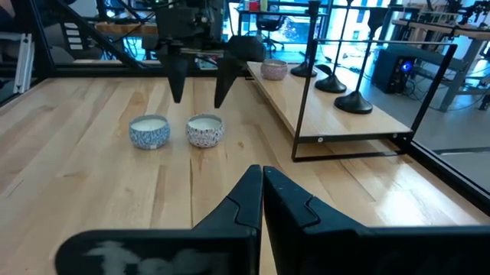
For someone looking through this camera's viewfinder, is the low blue-rimmed tealight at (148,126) on their right or left?
left
The low blue-rimmed tealight would end up on which side, right or left, if the picture were turned through 180°?
right
